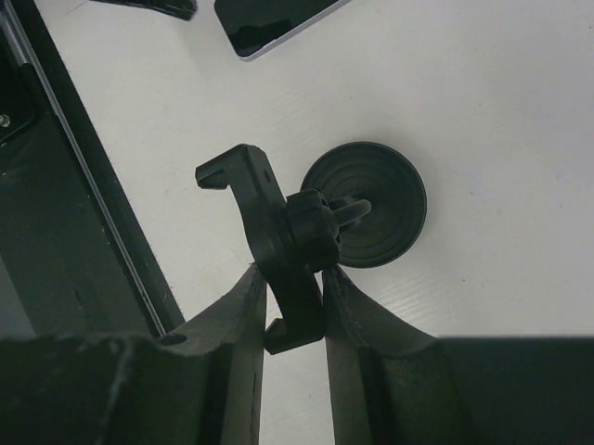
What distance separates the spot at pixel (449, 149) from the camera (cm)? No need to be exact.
Roughly 32 centimetres.
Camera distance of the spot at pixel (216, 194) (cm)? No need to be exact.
Roughly 36 centimetres.
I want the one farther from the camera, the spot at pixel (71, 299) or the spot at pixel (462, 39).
The spot at pixel (71, 299).
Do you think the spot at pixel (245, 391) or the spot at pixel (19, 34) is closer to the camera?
The spot at pixel (245, 391).
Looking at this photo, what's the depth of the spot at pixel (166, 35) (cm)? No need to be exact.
Roughly 37 centimetres.
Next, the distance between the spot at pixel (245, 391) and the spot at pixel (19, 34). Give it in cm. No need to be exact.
Roughly 49 centimetres.
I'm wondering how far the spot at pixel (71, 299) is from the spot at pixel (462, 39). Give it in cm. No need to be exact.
Roughly 46 centimetres.
